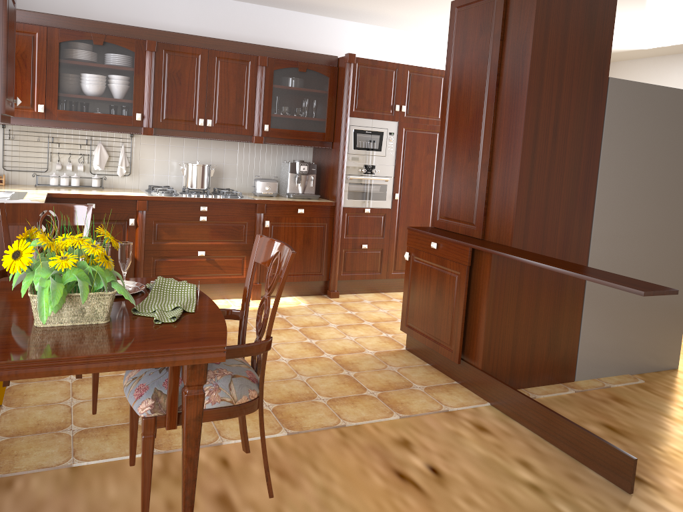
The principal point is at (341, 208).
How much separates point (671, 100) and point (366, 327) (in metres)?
2.43

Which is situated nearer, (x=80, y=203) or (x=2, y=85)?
(x=2, y=85)

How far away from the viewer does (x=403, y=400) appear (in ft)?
9.83

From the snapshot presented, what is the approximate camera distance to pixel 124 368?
4.30 feet

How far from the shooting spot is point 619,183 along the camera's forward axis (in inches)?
134

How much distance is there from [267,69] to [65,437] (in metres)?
3.13

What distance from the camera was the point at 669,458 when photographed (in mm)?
2603

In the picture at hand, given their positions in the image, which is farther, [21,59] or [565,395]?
[21,59]

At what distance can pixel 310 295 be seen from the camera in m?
5.00

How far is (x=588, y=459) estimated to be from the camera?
246 cm

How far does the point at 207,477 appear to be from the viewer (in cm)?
220

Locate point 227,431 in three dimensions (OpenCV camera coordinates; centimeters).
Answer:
(-49, 96, 254)

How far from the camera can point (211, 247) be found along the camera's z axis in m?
4.58

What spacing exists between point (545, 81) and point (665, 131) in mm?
986

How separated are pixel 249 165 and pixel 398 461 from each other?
10.9 ft

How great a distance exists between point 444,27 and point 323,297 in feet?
8.86

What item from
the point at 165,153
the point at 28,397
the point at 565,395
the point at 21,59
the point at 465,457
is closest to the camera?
the point at 465,457

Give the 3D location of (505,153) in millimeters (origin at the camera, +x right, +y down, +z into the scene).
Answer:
(882, -298, 3177)

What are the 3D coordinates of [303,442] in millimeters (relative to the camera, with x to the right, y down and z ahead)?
(-161, 995, 2512)

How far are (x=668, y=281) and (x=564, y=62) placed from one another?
1.60 m

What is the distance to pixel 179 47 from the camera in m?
4.41

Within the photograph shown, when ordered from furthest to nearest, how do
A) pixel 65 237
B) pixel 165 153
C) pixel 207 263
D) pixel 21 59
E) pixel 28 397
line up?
pixel 165 153 → pixel 207 263 → pixel 21 59 → pixel 28 397 → pixel 65 237

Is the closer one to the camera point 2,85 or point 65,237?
point 65,237
